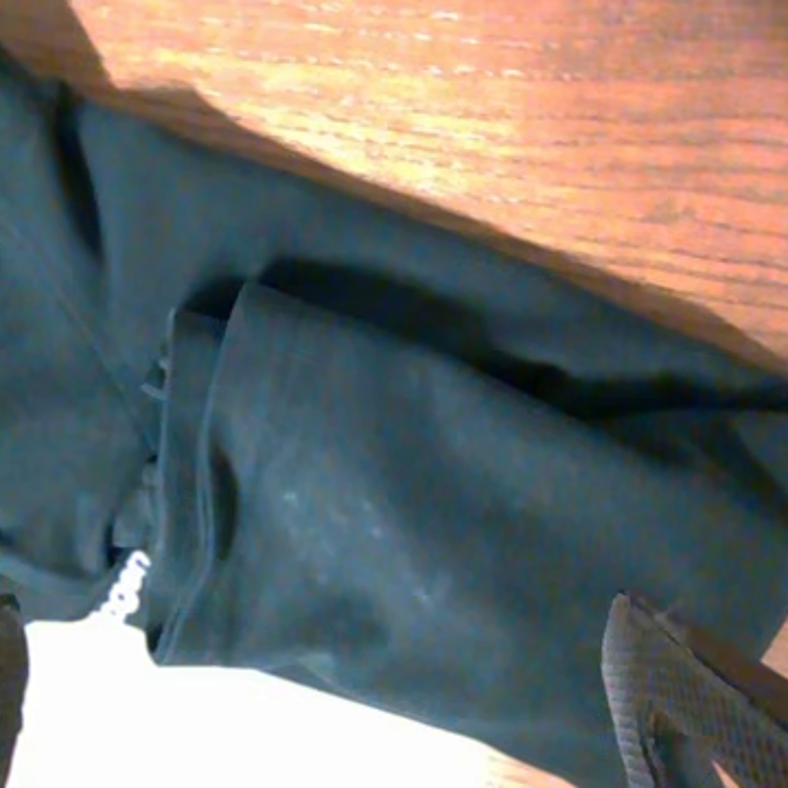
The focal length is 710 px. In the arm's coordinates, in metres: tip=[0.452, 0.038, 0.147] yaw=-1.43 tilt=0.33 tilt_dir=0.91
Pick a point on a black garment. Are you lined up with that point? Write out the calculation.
Black garment: at (427, 452)
Where the gripper would land: (404, 438)
Error right in the image: about 0.007 m
Error up in the image: about -0.004 m
Image right, in the arm's axes = (cos(yaw), sin(yaw)) = (cos(-1.43), sin(-1.43)) = (0.140, -0.990)
Image up, in the arm's axes = (-sin(yaw), cos(yaw)) = (0.990, 0.140)
Move = error right * image right + error up * image up = 0.007 * (0.140, -0.990) + (-0.004) * (0.990, 0.140) = (-0.003, -0.007) m
Goal = tip + move = (0.452, 0.038) + (-0.003, -0.007) = (0.449, 0.031) m
Length of the move = sqrt((-0.003)^2 + (-0.007)^2) = 0.008 m
Lined up (within 0.02 m)? 0.008 < 0.02, so yes
